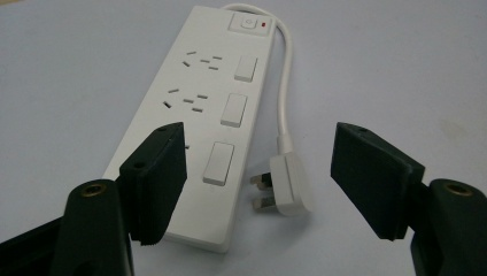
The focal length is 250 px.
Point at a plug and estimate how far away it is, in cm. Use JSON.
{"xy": [285, 181], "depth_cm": 14.8}
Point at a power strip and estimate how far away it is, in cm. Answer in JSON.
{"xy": [205, 90], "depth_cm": 19.4}
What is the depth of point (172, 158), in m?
0.090
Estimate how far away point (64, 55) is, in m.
0.244
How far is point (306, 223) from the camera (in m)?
0.169
